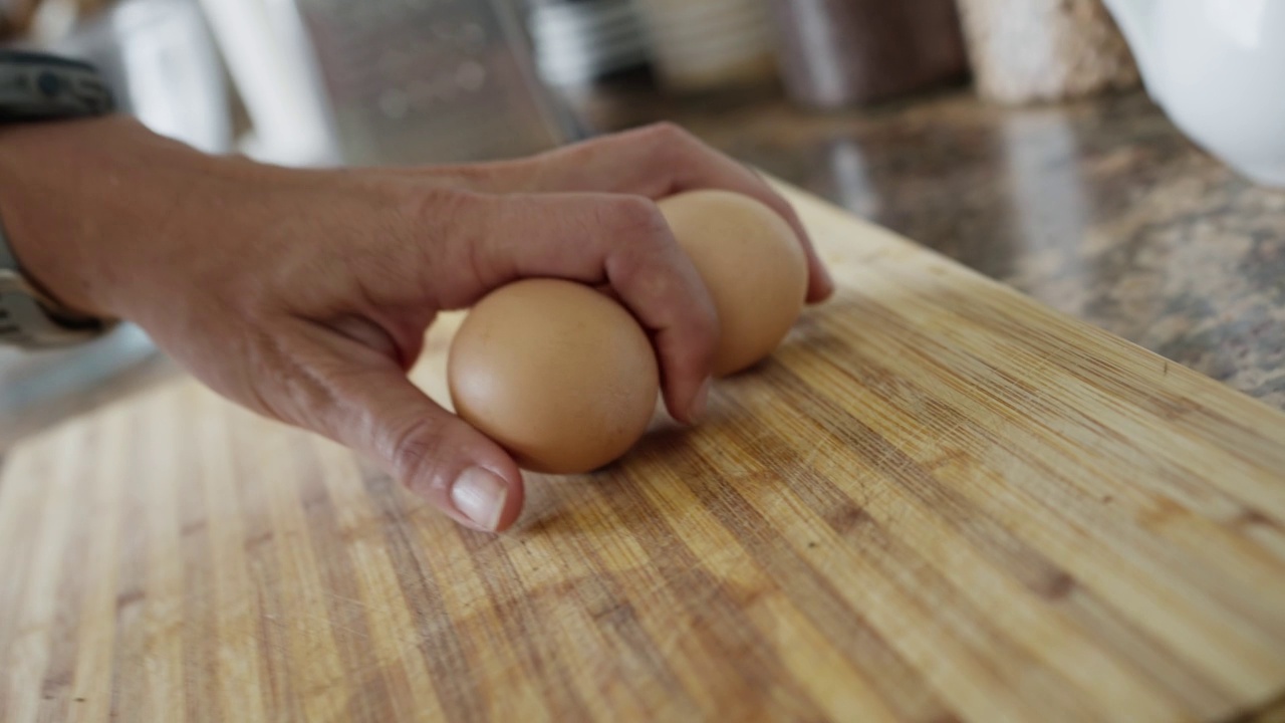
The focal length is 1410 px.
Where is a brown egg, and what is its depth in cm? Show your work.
Pixel: (555, 375)
Edges: (458, 333), (651, 419)
Span in the image = √((651 - 458)² + (419 - 333)²) = 211 px
Actual span ≈ 4.7 cm
Distance from the camera = focal length · actual span / span in the image = 1410 · 4.7 / 211 = 31.4 cm
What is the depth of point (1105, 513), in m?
0.270
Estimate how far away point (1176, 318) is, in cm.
34.6
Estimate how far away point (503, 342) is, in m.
0.314
